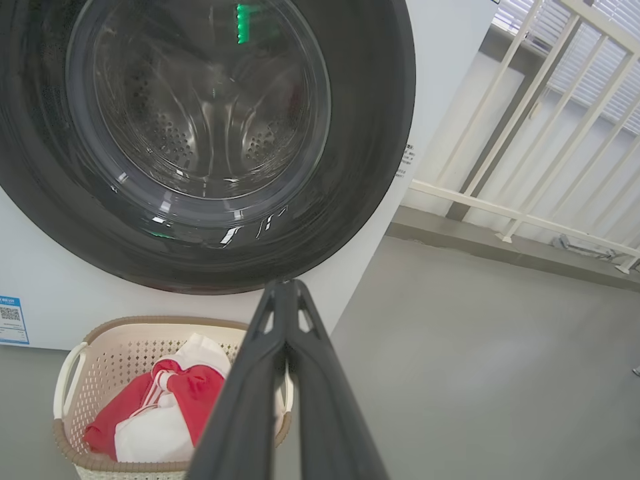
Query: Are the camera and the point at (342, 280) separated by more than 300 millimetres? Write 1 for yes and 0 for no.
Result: 1
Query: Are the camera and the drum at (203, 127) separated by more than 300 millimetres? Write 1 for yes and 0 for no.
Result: 1
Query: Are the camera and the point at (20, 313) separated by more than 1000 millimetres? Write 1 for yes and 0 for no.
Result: 0
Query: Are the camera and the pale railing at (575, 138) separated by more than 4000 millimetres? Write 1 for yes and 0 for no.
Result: 0
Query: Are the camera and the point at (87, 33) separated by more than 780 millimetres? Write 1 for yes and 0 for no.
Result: 0
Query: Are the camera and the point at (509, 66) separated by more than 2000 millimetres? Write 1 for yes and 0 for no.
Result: 0
